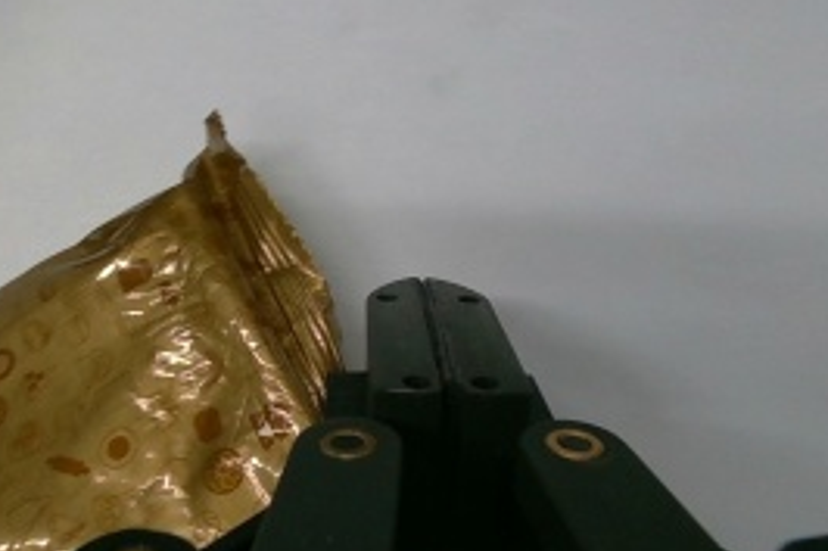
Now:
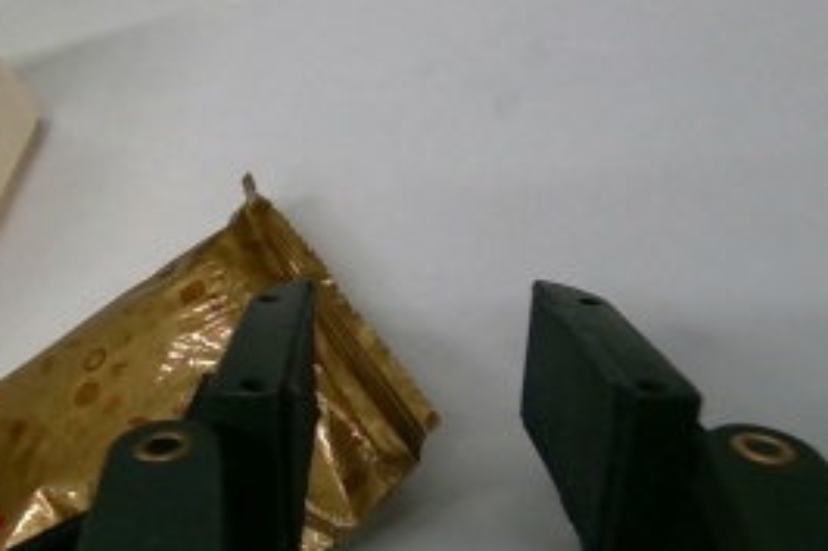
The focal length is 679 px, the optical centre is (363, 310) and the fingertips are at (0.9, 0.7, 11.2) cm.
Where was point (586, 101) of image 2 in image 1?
[536, 88]
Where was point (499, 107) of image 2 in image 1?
[432, 84]
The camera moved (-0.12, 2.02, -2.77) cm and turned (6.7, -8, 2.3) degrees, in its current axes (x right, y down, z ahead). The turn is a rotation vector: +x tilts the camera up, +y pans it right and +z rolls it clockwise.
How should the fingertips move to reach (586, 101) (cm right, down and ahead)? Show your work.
Same point in image 1: (536, 88)
Lens distortion: small
Without the rotation = (536, 88) rotated by (-6.7, 8, -2.3) degrees = (626, 157)
Shift in y = 157 - 101 = 56 px
Pixels from centre = 157 - 310 = -153 px
Depth = (focal length * move down - pixels from centre * move ahead) / shift = (679 * 2.02 - (-153) * (-2.77)) / 56 = (1371.58 - 423.81) / 56 = 947.77 / 56 = 16.9 cm
Right of the camera = (x - centre x) * depth / focal length = (586 - 363) * 16.9 / 679 = 5.6 cm
Down from the camera = (y - centre y) * depth / focal length = (101 - 310) * 16.9 / 679 = -5.2 cm
From the fingertips = (right, down, depth) - fingertips = (5.6, -5.2, 16.9) - (0.9, 0.7, 11.2) = (4.7, -5.9, 5.7) cm
Between the fingers? no
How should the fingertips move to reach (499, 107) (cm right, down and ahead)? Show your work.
Same point in image 1: (432, 84)
Lens distortion: small
Without the rotation = (432, 84) rotated by (-6.7, 8, -2.3) degrees = (519, 161)
Shift in y = 161 - 107 = 54 px
Pixels from centre = 161 - 310 = -149 px
Depth = (focal length * move down - pixels from centre * move ahead) / shift = (679 * 2.02 - (-149) * (-2.77)) / 54 = (1371.58 - 412.73) / 54 = 958.85 / 54 = 17.8 cm
Right of the camera = (x - centre x) * depth / focal length = (499 - 363) * 17.8 / 679 = 3.6 cm
Down from the camera = (y - centre y) * depth / focal length = (107 - 310) * 17.8 / 679 = -5.3 cm
From the fingertips = (right, down, depth) - fingertips = (3.6, -5.3, 17.8) - (0.9, 0.7, 11.2) = (2.7, -6.0, 6.6) cm
Between the fingers? no
